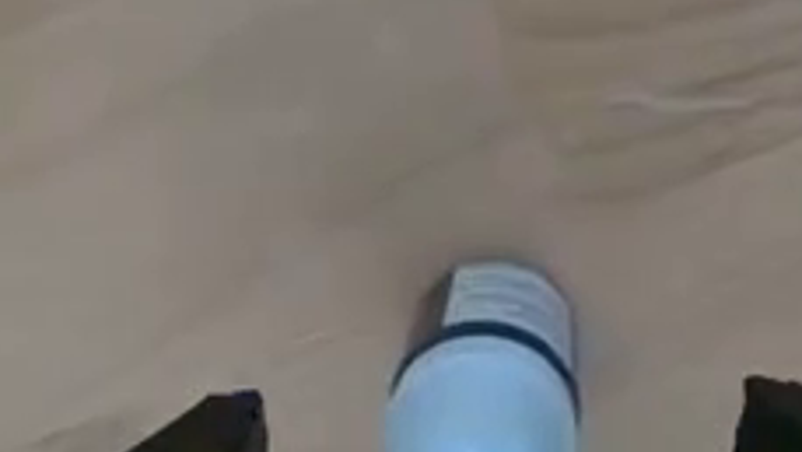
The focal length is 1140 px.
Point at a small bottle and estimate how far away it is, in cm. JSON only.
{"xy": [485, 411], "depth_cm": 9.8}
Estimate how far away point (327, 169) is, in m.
0.130
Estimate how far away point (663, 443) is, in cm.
13.2
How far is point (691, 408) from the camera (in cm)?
13.1
